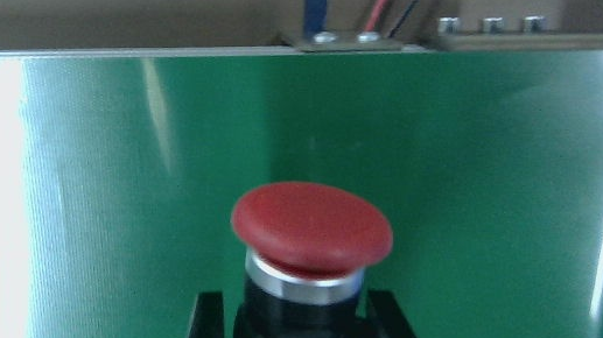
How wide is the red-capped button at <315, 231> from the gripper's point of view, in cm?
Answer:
4.2 cm
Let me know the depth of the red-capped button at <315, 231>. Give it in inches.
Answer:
5.4 in
